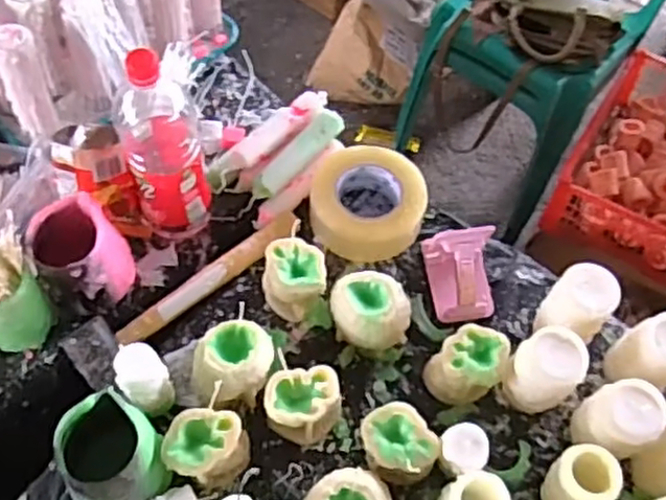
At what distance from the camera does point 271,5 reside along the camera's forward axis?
2004 millimetres

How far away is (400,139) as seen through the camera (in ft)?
5.46

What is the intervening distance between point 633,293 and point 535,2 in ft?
1.88

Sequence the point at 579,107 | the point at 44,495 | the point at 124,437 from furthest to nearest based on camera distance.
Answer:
1. the point at 579,107
2. the point at 44,495
3. the point at 124,437

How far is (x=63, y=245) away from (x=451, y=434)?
42.5cm

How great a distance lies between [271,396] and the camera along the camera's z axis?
681 mm

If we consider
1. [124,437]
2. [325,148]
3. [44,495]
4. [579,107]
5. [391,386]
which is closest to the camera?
[124,437]

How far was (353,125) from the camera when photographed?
187.0cm

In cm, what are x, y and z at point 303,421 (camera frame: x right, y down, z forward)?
(-2.7, 15.9, 67.3)

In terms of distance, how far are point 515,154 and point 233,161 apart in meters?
1.13

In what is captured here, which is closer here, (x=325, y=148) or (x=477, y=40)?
(x=325, y=148)

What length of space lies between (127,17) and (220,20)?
16.1 cm

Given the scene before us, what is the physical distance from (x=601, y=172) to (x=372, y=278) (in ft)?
2.51

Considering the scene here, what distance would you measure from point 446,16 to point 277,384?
3.230 feet

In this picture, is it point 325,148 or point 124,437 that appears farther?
point 325,148

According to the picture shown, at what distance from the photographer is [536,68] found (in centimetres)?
134.0

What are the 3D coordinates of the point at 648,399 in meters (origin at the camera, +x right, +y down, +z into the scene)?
(0.286, 0.135, 0.655)

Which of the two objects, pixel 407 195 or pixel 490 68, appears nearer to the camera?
pixel 407 195

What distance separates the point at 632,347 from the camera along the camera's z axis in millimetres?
713

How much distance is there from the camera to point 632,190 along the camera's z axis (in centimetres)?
132.5

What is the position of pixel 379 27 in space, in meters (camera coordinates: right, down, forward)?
(0.107, -0.518, 1.685)

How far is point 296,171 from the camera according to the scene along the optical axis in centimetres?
85.3

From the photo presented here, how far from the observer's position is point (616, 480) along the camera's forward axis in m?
0.63
